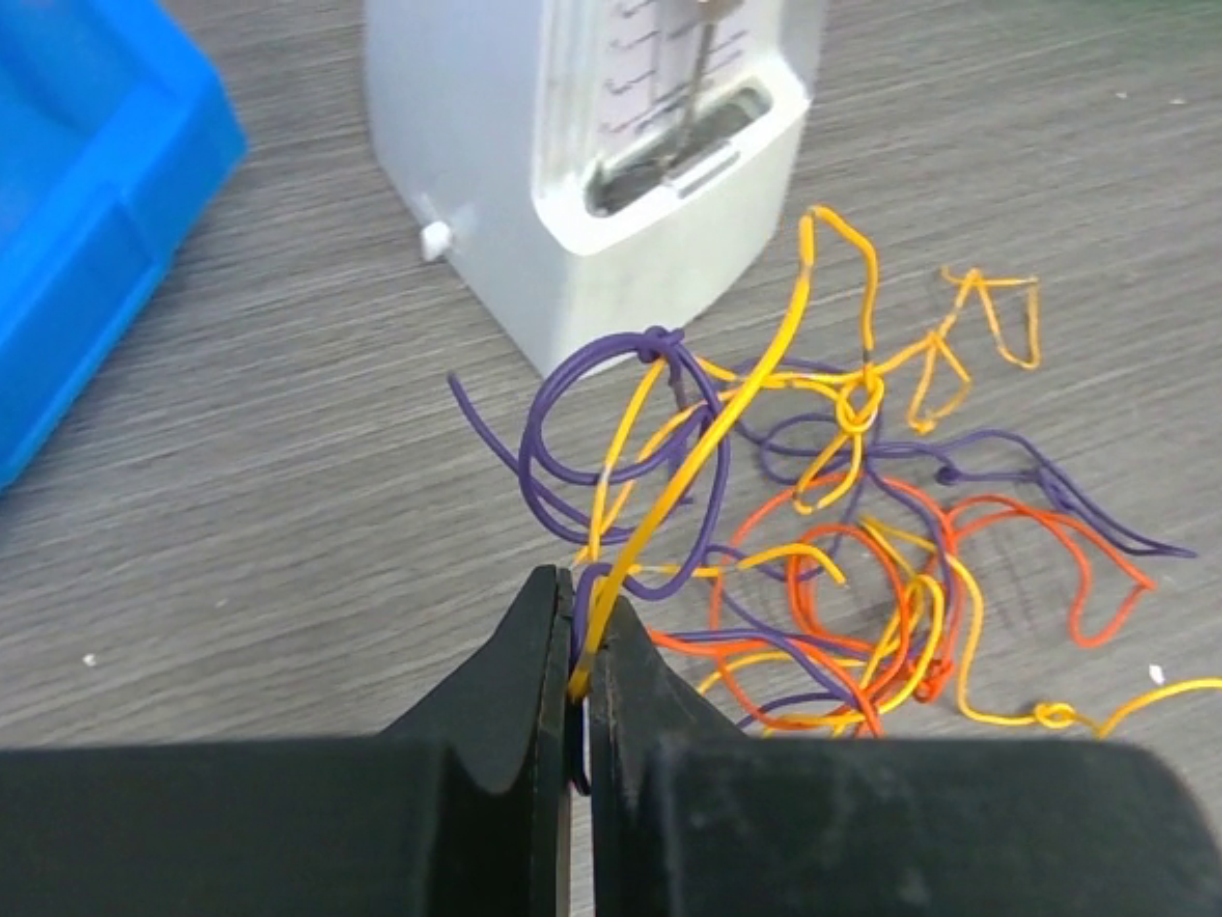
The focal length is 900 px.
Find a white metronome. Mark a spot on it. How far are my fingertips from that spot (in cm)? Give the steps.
Where the fingertips would meet: pixel (582, 610), depth ≈ 14.9 cm
White metronome: pixel (586, 123), depth ≈ 19.3 cm
Forward = object depth - fingertip depth = 19.3 - 14.9 = 4.4 cm
Right of the fingertips ≈ 0.0 cm
Down from the fingertips ≈ -9.9 cm
Distance = sqrt(forward^2 + right^2 + down^2) = sqrt(4.4^2 + 0.0^2 + (-9.9)^2) = 10.8 cm
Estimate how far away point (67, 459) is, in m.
0.25
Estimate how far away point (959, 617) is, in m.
0.27
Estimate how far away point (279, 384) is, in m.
0.26
